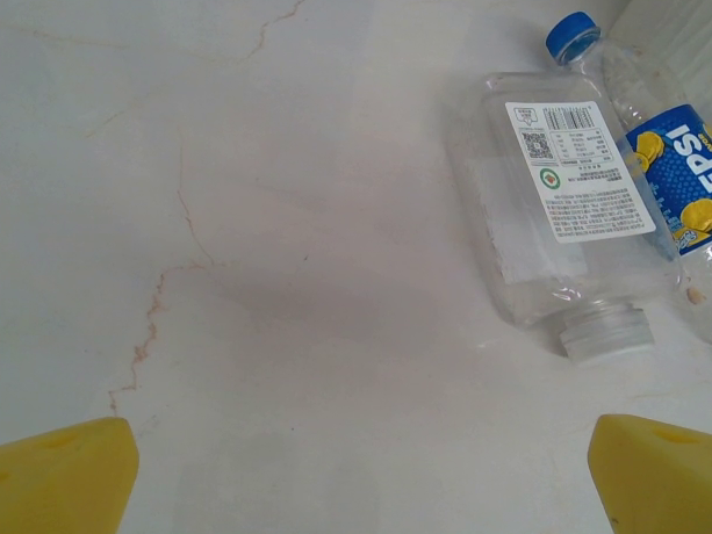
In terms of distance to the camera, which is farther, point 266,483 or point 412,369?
point 412,369

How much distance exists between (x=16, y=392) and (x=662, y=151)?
349mm

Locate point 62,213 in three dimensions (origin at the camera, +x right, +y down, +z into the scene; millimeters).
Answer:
(-148, -27, 228)

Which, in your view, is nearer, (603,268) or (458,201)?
(603,268)

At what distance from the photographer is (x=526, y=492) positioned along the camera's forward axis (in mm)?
218

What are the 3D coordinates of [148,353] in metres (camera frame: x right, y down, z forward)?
(-0.096, 0.040, 0.210)

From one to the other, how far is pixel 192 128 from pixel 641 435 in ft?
0.842

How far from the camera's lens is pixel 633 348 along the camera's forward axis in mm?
219

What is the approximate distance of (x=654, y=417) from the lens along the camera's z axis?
0.247m

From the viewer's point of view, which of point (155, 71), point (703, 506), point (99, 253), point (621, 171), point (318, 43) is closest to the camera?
point (703, 506)

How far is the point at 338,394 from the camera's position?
0.219m

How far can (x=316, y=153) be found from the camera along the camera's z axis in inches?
10.65

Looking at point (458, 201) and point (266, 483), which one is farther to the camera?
point (458, 201)

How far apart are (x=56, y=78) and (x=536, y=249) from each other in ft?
0.918

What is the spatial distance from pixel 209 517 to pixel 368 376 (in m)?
0.092

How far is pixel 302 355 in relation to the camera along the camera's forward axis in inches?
8.79

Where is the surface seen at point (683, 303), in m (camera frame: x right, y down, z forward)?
(0.202, 0.023, 0.279)

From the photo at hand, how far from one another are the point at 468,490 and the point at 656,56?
0.297 meters

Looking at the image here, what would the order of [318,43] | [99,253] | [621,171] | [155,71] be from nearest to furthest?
[99,253]
[621,171]
[155,71]
[318,43]

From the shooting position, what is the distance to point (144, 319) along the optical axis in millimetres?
216

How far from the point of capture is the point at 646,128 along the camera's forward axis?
266mm

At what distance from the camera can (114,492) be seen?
0.087m

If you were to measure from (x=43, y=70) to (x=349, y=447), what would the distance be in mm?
267
